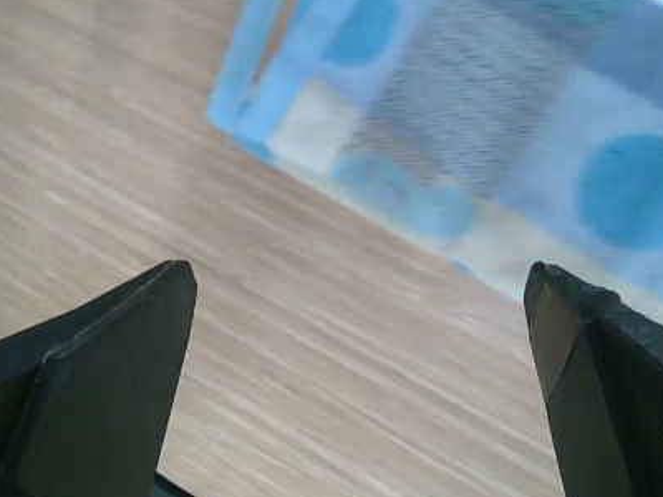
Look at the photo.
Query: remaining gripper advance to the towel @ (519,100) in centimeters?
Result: 10.4 cm
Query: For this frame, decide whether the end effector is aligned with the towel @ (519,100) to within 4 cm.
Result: nope
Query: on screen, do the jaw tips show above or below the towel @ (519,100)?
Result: below
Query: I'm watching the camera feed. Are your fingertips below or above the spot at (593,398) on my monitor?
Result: above
